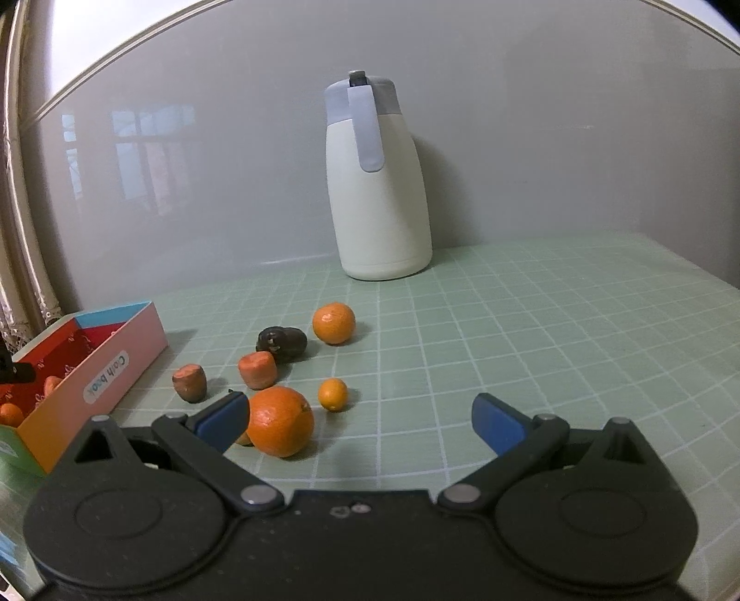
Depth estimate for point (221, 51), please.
Roughly 41.8 centimeters from the viewpoint.

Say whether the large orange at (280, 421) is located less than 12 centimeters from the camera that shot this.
Nope.

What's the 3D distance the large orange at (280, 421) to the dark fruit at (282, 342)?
About 10.8 centimeters.

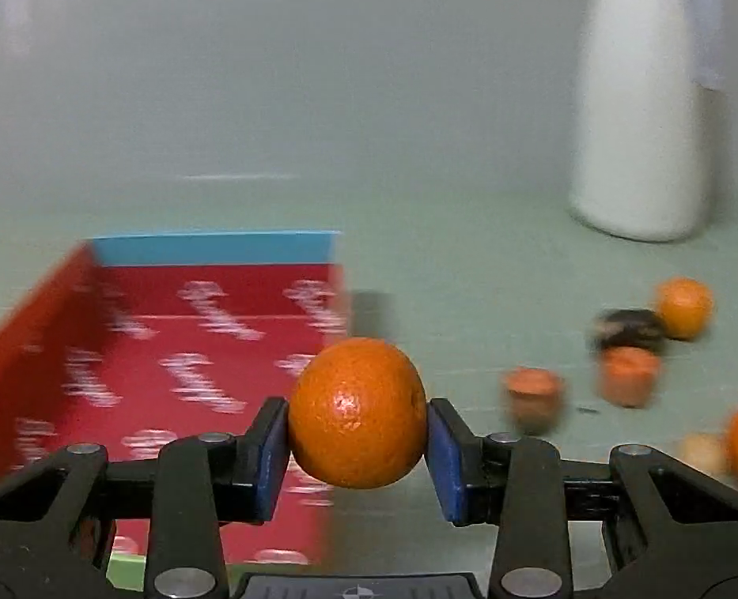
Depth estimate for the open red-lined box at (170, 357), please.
Roughly 32.5 centimeters from the viewpoint.

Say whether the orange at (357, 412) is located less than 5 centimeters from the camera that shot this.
Nope.

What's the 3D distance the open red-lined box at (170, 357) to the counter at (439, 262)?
About 20.8 centimeters.

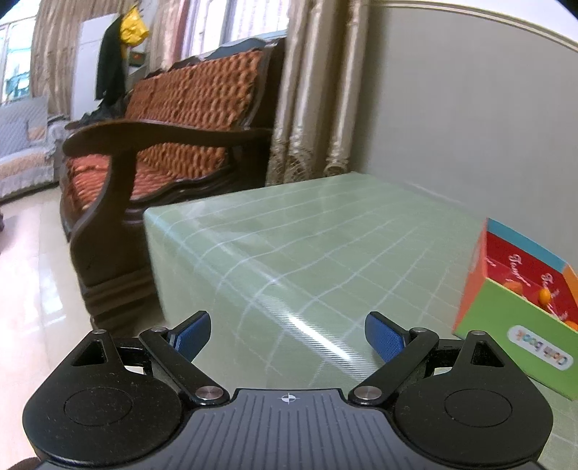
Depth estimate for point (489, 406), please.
Roughly 4.5 centimeters from the viewpoint.

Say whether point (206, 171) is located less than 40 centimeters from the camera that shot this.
Nope.

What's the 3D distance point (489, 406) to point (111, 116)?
About 217.9 centimeters.

